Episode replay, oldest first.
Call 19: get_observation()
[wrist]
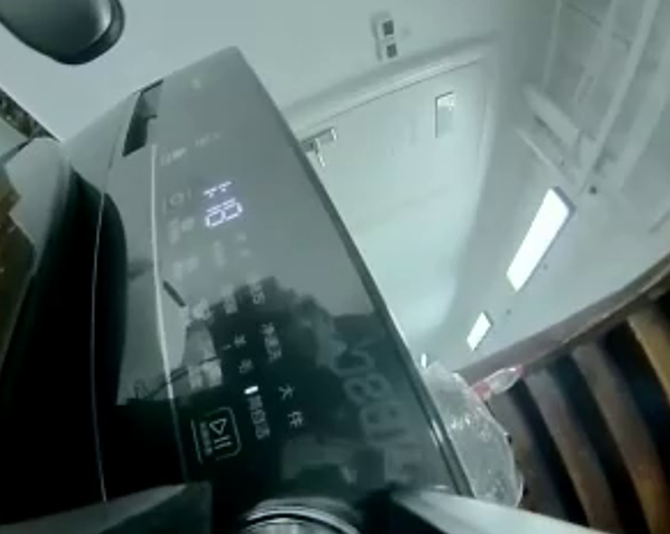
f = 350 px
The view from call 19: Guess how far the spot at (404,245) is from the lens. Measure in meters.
about 2.87 m
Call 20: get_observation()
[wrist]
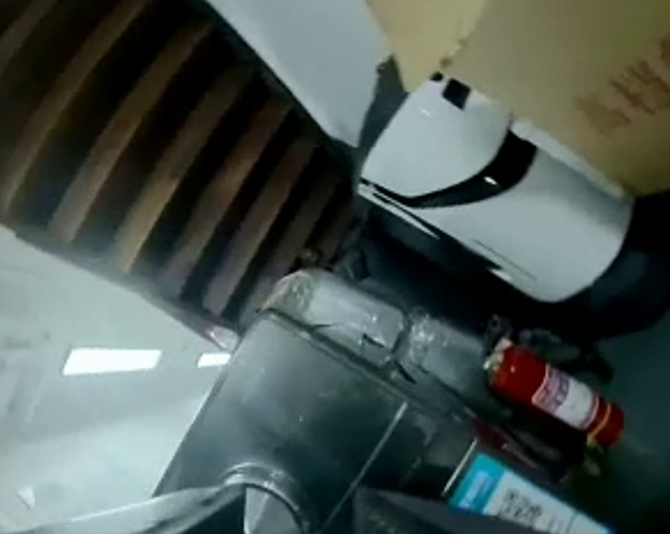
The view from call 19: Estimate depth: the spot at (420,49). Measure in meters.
about 1.55 m
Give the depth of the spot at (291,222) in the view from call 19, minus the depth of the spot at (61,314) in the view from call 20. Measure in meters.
-1.77 m
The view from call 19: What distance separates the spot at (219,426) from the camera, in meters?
about 0.11 m
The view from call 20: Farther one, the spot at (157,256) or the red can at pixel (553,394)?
the spot at (157,256)
